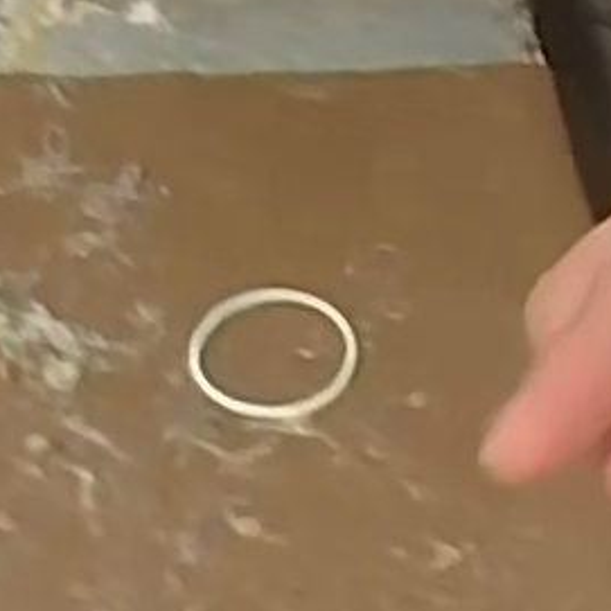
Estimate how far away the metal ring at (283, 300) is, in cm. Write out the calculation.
Edge pixels: (186, 355), (360, 355)
Real size ≈ 4.3 cm
Size in the image = 360 − 186 = 174 px
Focal length ≈ 1430 px
Distance = focal length × real size ÷ size in the image = 1430 × 4.3 ÷ 174 = 35.3 cm
